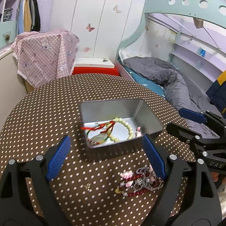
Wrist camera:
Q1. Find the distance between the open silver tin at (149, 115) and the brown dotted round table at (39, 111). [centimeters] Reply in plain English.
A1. Straight-line distance, the open silver tin at (149, 115) to the brown dotted round table at (39, 111): 26.8 centimeters.

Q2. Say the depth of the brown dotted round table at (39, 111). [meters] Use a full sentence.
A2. The distance from the camera to the brown dotted round table at (39, 111) is 0.230 meters.

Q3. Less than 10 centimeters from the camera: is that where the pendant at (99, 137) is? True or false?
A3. false

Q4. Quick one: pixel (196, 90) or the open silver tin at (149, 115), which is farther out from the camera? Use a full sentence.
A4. Given the open silver tin at (149, 115) and pixel (196, 90), the farther one from the lens is pixel (196, 90).

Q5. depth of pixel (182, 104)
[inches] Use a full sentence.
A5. The z-distance from the camera to pixel (182, 104) is 28.0 inches.

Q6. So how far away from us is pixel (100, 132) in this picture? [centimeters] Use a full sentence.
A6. Pixel (100, 132) sits 22.5 centimeters from the camera.

